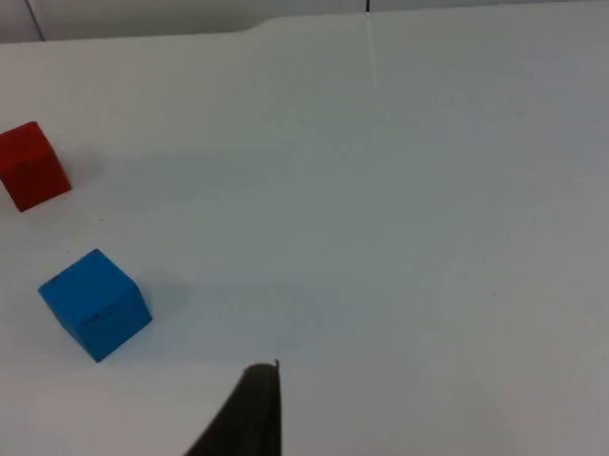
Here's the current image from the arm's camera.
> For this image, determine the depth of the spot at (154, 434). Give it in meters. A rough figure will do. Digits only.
0.40
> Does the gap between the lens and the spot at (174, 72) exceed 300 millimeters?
Yep.
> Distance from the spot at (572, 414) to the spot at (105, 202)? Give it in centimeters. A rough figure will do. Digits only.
41
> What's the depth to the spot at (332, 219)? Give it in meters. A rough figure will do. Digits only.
0.52
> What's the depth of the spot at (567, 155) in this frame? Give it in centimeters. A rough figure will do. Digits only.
56
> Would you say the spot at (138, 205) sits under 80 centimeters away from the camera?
Yep.
